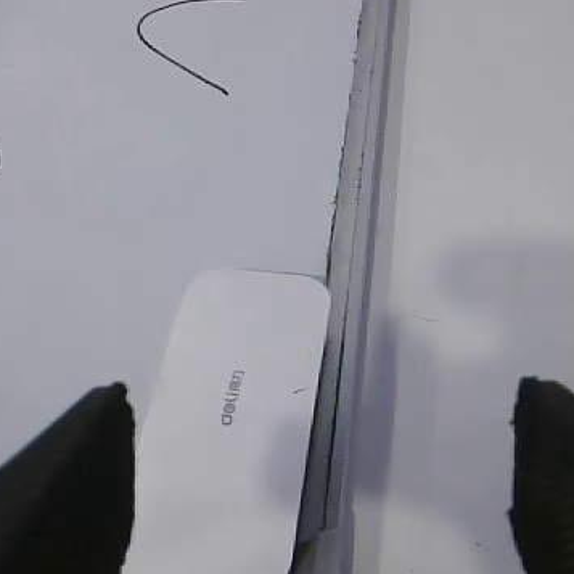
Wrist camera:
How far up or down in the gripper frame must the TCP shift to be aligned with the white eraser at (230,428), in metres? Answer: Move 0.098 metres down.
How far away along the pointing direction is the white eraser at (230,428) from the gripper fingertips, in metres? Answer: 0.136 metres ahead.
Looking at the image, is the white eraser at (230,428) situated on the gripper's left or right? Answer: Pretty sure it's left.
